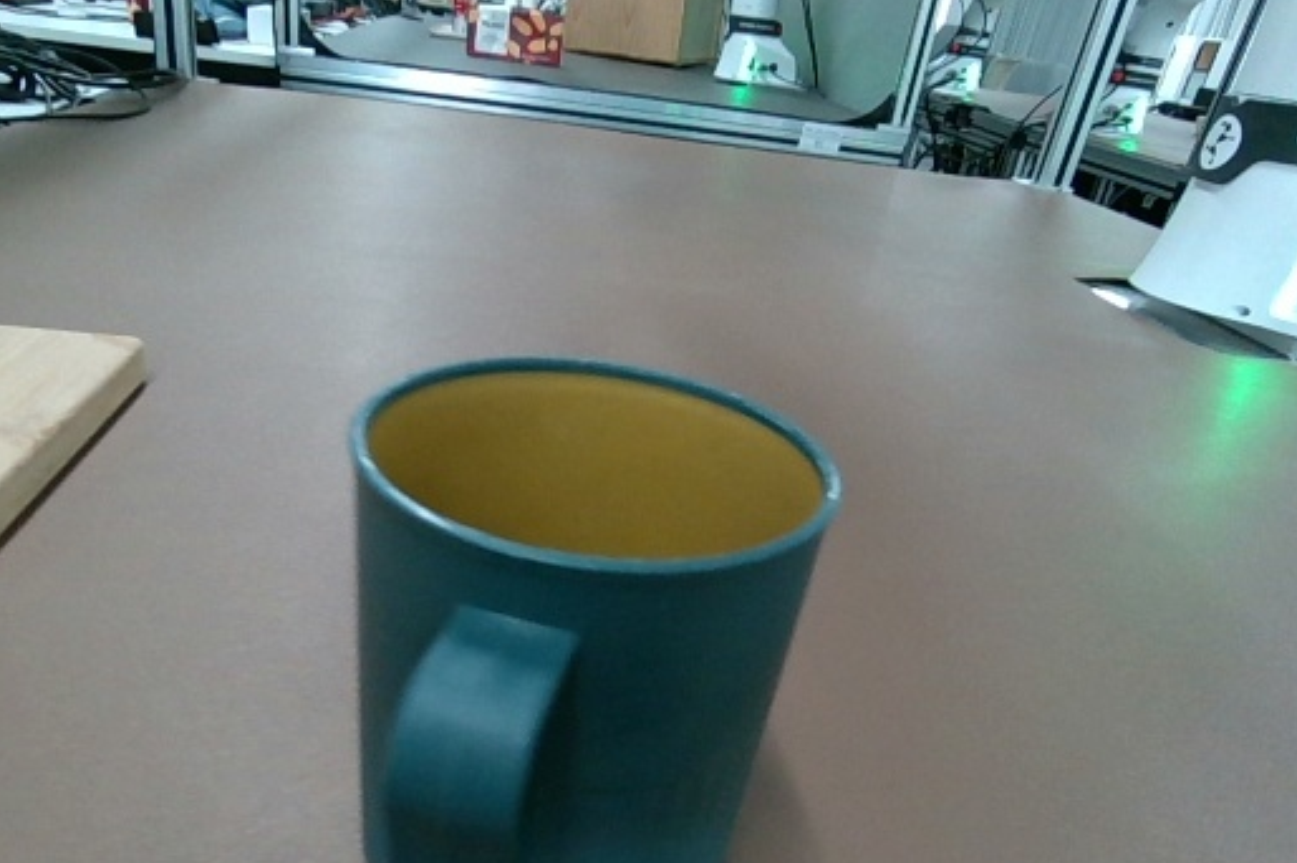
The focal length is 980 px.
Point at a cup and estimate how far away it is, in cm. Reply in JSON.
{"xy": [508, 722], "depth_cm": 12.3}
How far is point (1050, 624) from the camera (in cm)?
31.9
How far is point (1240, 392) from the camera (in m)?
0.58
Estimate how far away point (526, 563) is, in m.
0.13
